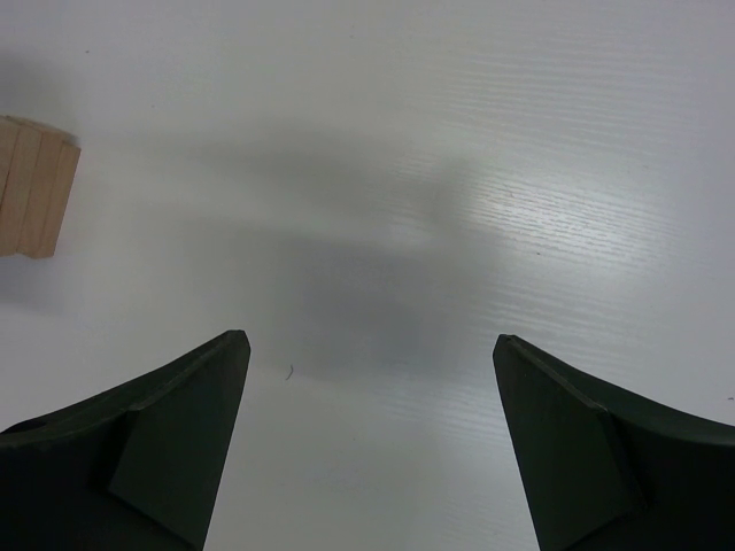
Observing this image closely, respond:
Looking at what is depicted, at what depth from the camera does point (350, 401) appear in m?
0.276

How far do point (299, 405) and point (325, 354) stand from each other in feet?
0.128

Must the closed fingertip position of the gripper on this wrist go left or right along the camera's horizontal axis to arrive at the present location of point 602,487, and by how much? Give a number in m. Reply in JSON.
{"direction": "right", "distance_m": 0.043}

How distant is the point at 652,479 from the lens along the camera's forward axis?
65 mm

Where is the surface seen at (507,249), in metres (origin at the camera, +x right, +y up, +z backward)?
(0.072, 0.017, -0.248)

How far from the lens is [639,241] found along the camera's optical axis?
0.777ft

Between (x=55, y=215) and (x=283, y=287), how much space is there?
152 mm

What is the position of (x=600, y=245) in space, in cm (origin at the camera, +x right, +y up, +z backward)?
(12.0, 1.9, -24.0)

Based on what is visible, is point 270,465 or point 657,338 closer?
point 657,338

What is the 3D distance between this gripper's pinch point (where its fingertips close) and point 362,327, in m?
0.119

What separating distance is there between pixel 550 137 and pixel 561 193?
0.030m

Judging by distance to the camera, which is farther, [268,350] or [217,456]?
[268,350]

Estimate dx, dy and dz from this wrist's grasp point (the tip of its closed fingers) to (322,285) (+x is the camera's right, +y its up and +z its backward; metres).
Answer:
(-0.029, 0.019, -0.118)

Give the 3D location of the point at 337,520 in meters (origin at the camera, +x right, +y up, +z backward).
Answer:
(-0.025, -0.156, -0.291)

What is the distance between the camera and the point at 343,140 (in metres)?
0.251

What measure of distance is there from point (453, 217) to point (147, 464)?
19.8cm

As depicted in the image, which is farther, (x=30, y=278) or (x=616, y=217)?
(x=30, y=278)

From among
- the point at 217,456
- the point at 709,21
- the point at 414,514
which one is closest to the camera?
the point at 217,456

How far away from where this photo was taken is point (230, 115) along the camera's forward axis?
25.9 centimetres

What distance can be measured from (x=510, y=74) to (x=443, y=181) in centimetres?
6.4

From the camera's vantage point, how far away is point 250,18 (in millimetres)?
248

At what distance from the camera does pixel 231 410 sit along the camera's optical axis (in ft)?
0.443

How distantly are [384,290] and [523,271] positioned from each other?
7.8cm

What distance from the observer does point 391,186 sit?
25.2 centimetres

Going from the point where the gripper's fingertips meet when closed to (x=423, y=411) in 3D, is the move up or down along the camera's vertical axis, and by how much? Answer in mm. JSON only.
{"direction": "down", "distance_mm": 57}

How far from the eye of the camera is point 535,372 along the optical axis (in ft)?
0.364

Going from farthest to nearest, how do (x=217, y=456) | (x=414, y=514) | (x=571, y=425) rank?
(x=414, y=514) > (x=217, y=456) > (x=571, y=425)
